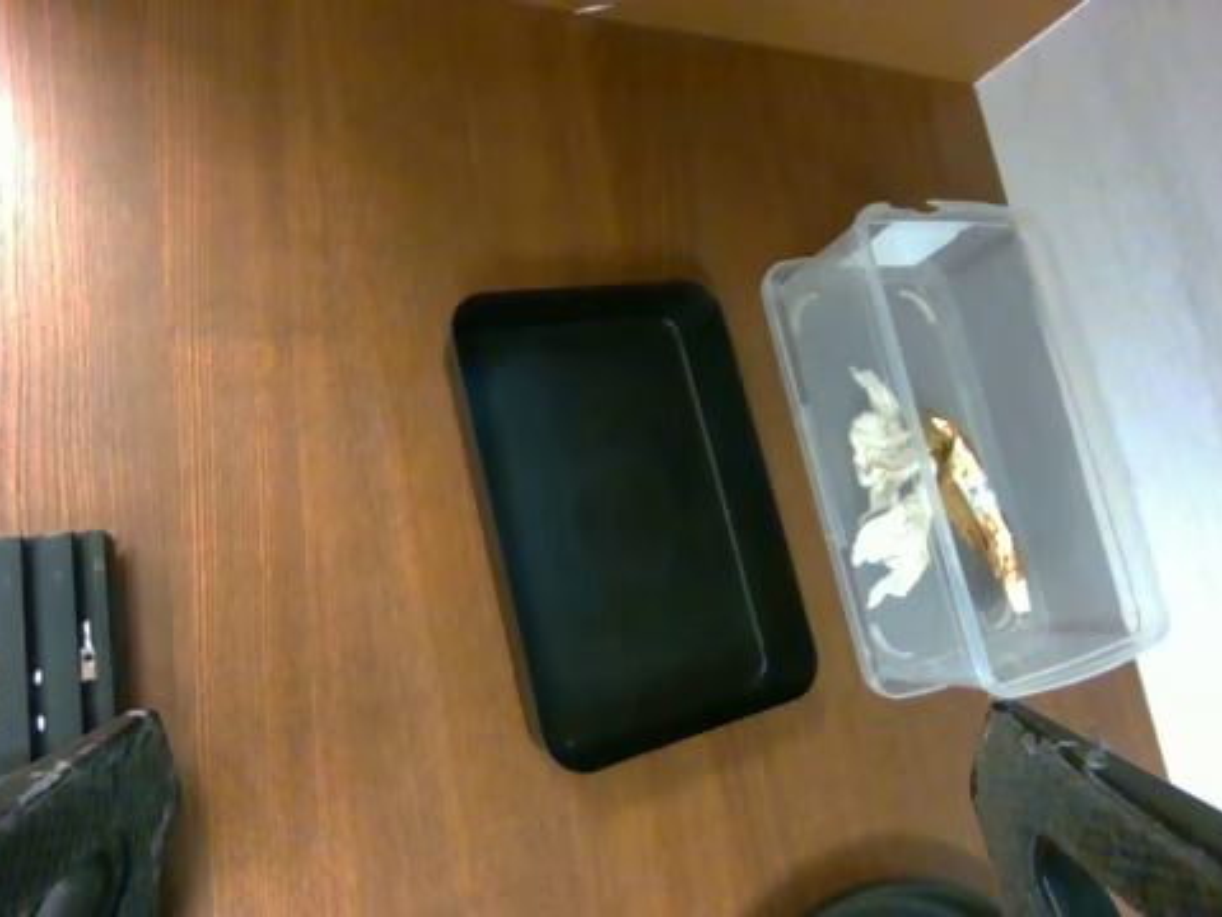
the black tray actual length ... 11 inches
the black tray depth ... 20 inches
